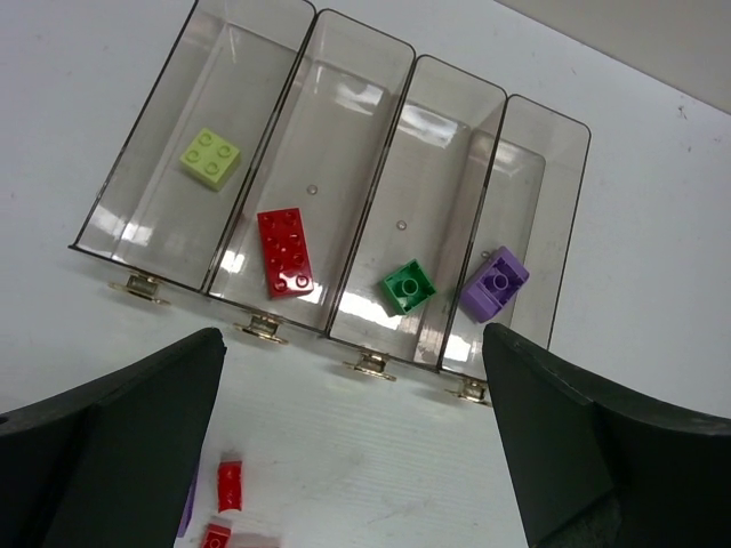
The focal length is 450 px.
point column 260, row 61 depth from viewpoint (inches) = 14.6
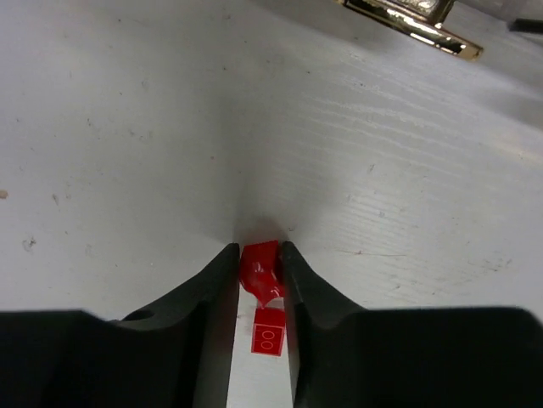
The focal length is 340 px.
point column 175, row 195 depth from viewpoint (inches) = 5.6
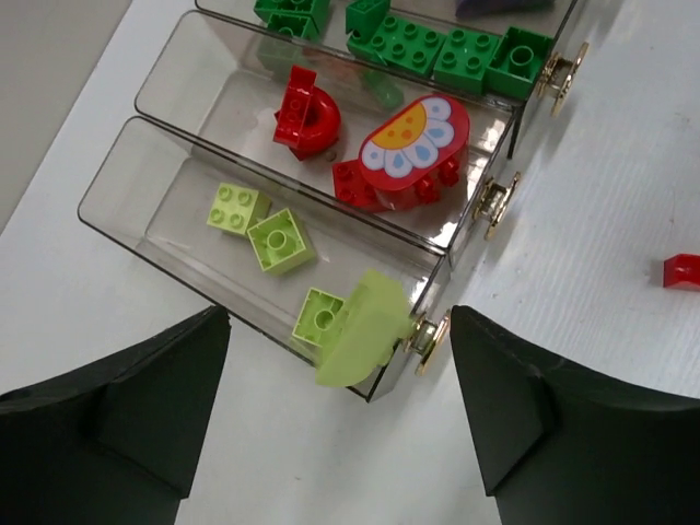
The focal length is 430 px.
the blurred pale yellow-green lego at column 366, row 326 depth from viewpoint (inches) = 6.8
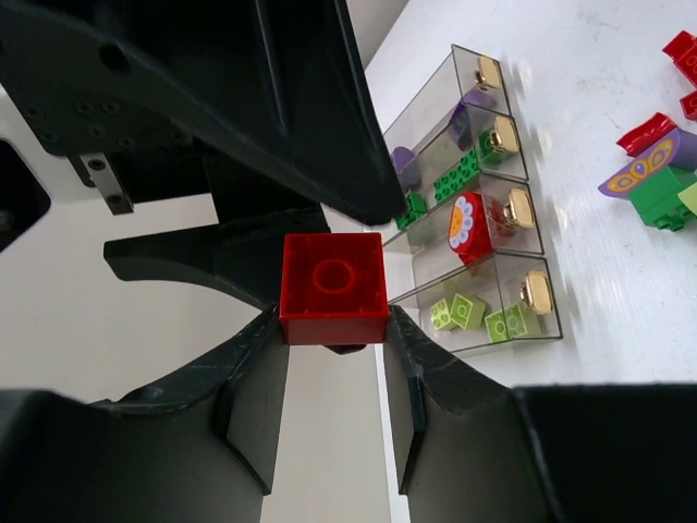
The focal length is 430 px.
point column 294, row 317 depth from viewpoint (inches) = 4.9
